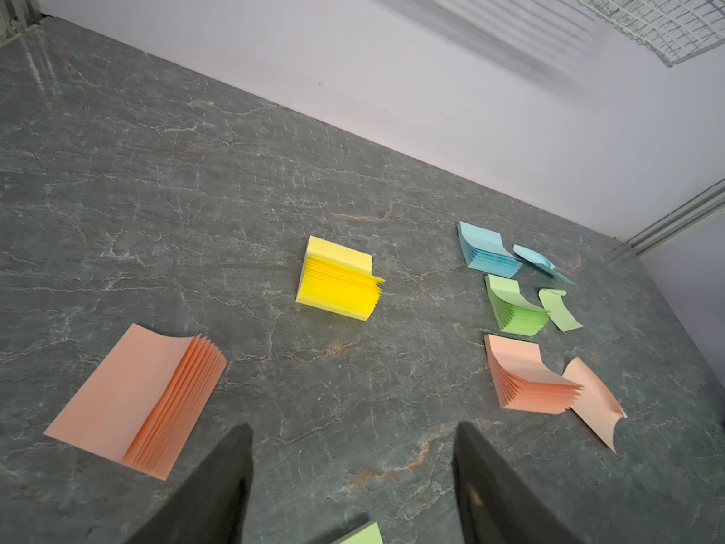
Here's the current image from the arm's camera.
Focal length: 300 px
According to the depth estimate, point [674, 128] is 54.8 cm from the camera.
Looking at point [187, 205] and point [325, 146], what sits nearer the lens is point [187, 205].
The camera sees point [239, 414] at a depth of 22.8 cm.
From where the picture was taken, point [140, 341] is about 21.8 cm away.
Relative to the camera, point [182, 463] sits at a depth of 20.0 cm.
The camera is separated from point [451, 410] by 30.5 cm.
